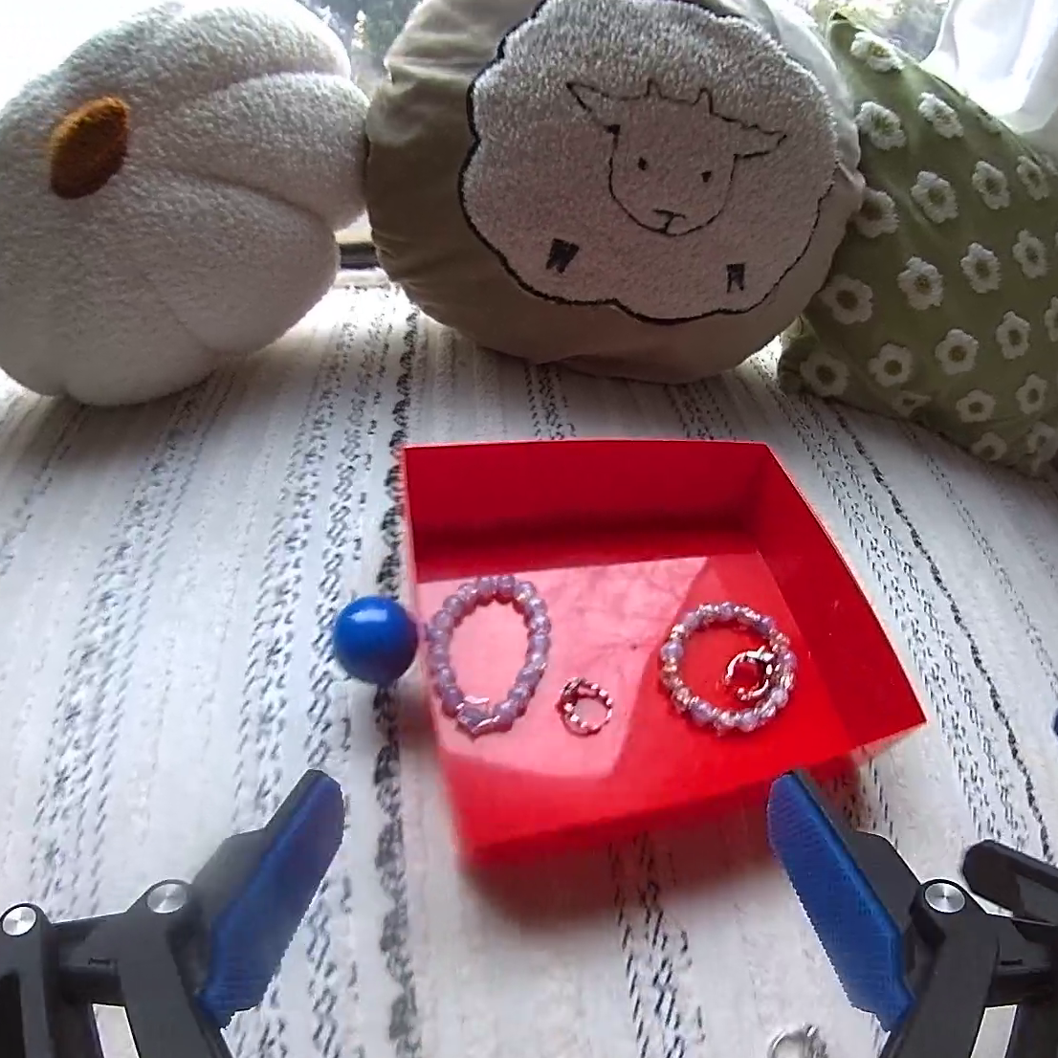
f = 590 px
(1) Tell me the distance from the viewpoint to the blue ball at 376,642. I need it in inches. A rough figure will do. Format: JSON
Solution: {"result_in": 8}
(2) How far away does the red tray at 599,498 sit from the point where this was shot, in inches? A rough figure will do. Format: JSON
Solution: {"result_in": 12}
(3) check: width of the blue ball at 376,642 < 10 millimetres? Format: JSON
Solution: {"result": false}
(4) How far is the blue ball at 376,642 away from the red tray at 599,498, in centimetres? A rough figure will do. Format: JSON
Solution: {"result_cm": 15}
